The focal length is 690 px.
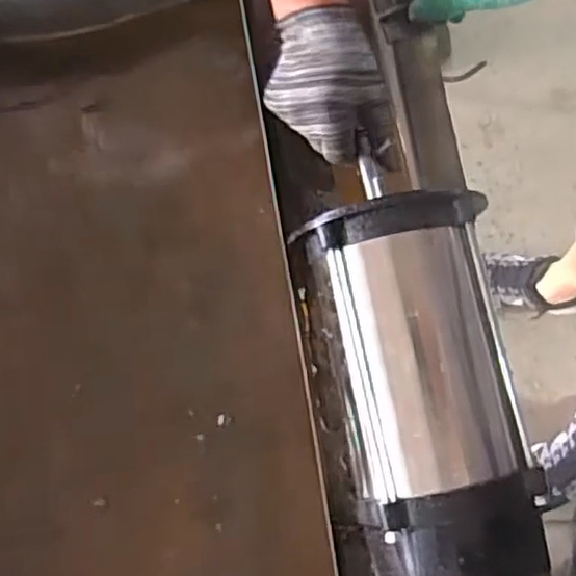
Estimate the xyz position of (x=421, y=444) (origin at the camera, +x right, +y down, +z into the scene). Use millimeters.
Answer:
(83, 95, 424)

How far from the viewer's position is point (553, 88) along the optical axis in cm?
130.7

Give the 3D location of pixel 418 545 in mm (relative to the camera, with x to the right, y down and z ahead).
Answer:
(80, 153, 418)

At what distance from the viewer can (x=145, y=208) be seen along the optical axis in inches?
27.85

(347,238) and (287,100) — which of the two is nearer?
(347,238)

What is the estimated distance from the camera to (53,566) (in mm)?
713

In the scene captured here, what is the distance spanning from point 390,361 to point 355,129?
18.6cm

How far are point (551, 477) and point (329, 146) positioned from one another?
0.917 m

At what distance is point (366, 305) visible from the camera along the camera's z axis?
17.60 inches

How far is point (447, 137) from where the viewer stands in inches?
23.12

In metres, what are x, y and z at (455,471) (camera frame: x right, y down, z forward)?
(0.104, 0.111, 0.420)

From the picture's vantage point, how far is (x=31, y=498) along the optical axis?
717 mm

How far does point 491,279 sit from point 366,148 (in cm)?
78.1

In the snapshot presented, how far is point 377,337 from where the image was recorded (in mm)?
442

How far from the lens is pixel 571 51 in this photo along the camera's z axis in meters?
1.271

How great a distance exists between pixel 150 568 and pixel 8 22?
56.8 cm

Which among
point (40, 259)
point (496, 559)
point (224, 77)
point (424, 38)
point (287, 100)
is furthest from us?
point (224, 77)

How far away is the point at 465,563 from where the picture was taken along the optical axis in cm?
40.9

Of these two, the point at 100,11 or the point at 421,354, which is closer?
the point at 421,354

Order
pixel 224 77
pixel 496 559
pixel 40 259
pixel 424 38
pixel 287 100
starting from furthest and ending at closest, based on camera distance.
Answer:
1. pixel 224 77
2. pixel 40 259
3. pixel 424 38
4. pixel 287 100
5. pixel 496 559

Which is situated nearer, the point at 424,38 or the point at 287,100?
the point at 287,100

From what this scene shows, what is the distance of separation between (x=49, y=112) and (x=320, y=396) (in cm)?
42.6

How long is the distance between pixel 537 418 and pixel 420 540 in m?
0.893
